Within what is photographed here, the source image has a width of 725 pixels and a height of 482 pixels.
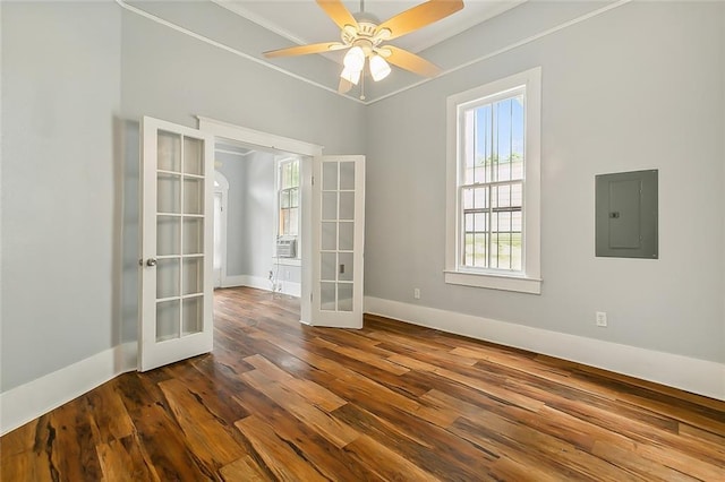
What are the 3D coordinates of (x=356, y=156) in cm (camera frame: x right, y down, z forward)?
(-8, -107, 409)

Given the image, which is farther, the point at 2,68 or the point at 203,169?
the point at 203,169

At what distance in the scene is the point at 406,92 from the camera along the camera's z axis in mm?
4320

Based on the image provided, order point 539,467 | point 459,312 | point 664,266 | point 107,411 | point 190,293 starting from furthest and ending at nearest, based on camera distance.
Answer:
1. point 459,312
2. point 190,293
3. point 664,266
4. point 107,411
5. point 539,467

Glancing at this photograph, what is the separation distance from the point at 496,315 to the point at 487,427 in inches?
67.3

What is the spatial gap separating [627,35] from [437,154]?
1.93 metres

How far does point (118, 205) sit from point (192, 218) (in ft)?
1.93

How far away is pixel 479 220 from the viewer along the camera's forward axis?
12.1 feet

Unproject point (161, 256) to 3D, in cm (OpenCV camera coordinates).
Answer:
(-178, 14, 286)

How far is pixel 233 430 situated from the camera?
6.23 feet

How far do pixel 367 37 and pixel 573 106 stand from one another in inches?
80.5

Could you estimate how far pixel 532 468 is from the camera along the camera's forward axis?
1605 millimetres

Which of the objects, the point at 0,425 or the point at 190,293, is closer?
the point at 0,425

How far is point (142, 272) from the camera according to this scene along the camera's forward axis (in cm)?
269

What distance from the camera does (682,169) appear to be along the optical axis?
2443 mm

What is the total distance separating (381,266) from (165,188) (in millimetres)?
2830

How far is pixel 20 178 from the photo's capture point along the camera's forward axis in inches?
77.2

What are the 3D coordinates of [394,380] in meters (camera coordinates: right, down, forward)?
(0.26, 1.12, 2.58)

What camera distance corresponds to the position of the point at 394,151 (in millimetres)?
4496

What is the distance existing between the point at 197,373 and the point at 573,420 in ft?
9.08

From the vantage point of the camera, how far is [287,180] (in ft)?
21.4

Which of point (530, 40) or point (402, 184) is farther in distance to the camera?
point (402, 184)

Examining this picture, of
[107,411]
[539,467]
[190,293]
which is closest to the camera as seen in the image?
[539,467]
